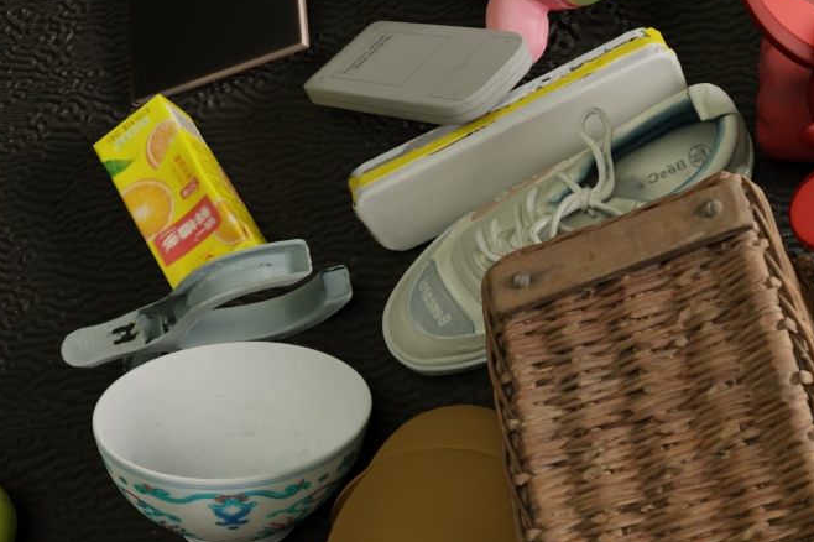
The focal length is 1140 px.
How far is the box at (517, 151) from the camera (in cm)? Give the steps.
Endpoints: (356, 217), (677, 57)
Real size ≈ 21.3 cm
Size in pixels = √((677 - 356)² + (217 - 57)²) = 359 px
Depth = focal length · real size / size in pixels = 1140 · 21.3 / 359 = 67.6 cm
